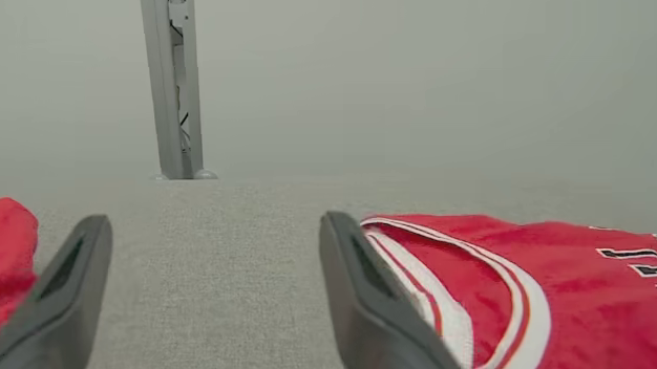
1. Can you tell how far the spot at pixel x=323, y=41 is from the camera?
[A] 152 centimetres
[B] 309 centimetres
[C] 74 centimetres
C
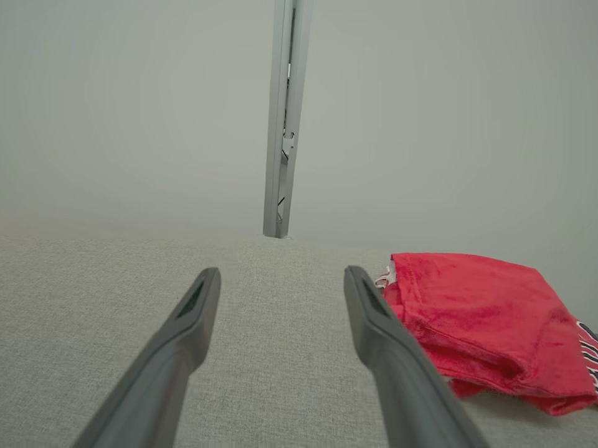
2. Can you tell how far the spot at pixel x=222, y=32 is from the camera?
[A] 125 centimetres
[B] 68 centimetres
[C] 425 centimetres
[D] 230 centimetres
B
